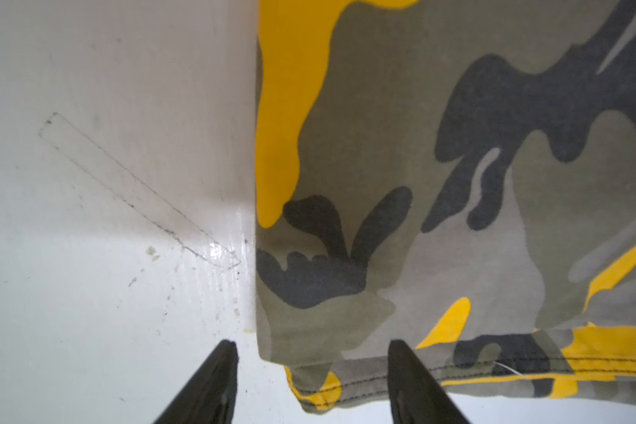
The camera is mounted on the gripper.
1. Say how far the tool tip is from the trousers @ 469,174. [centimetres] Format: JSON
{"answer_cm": 8.2}
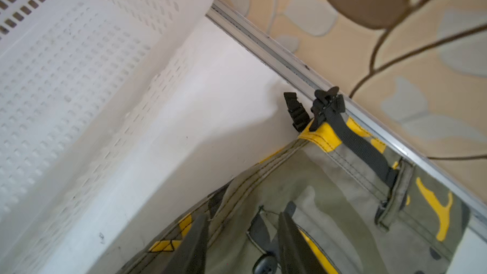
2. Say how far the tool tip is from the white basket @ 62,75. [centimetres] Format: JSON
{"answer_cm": 26.3}
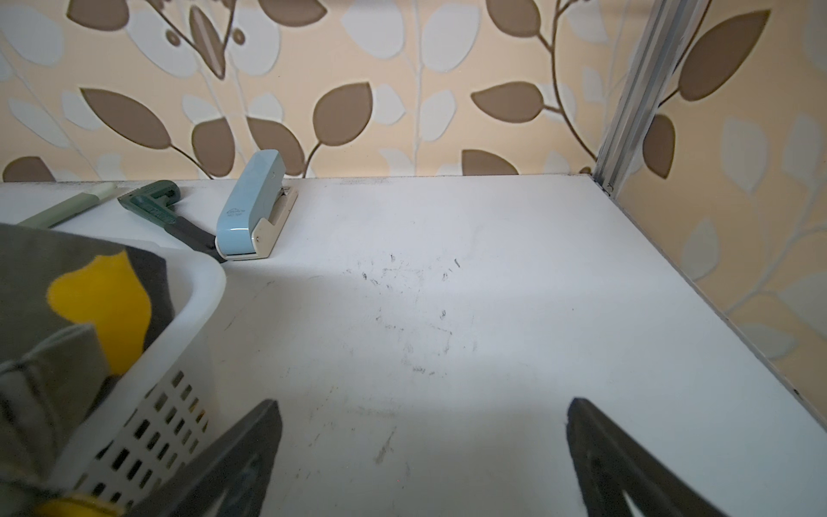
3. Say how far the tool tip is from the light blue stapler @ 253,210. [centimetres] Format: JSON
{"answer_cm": 28.7}
